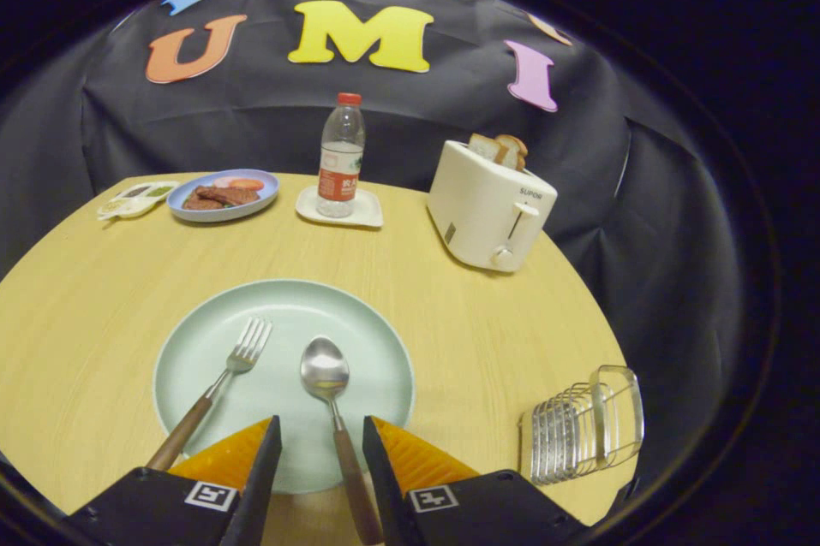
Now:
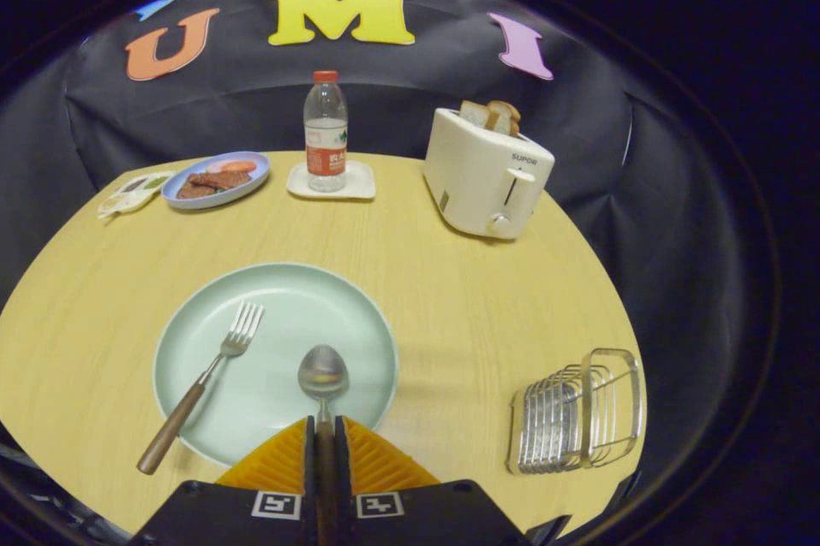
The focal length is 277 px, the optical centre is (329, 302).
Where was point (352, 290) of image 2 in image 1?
[367, 312]
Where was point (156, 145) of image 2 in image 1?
[161, 154]
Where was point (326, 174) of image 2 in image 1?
[336, 199]
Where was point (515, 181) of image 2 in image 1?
[520, 215]
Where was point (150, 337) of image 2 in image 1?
[147, 347]
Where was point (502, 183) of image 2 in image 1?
[508, 216]
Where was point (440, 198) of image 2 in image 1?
[446, 231]
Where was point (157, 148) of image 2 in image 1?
[161, 157]
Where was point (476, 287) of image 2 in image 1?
[480, 315]
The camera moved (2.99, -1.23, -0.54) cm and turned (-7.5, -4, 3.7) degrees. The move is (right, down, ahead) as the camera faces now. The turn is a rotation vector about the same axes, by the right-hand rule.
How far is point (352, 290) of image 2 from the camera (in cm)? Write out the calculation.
Match in image 1: (367, 312)
Lens distortion: small
Without the rotation = (367, 312) rotated by (7.5, 4, -3.7) degrees = (387, 272)
Parallax in x = 387 - 352 = 35 px
Pixels from centre = 387 - 329 = 58 px
Depth = (focal length * move right - pixels from centre * move ahead) / parallax = (277 * 2.99 - 58 * (-0.54)) / 35 = (828.23 - (-31.32)) / 35 = 859.55 / 35 = 24.6 cm
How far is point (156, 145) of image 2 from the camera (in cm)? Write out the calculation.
Match in image 1: (161, 154)
Lens distortion: too large to triangulate
Depth by eye ~ 57.1 cm
